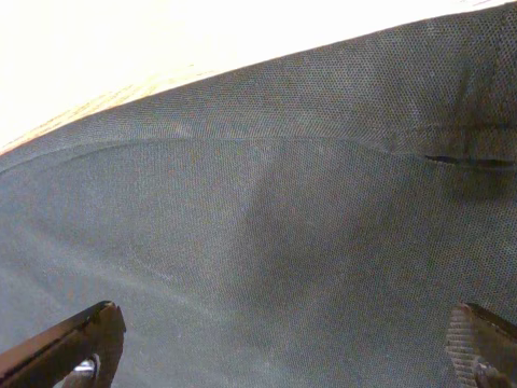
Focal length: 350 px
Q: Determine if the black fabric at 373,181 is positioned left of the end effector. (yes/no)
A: no
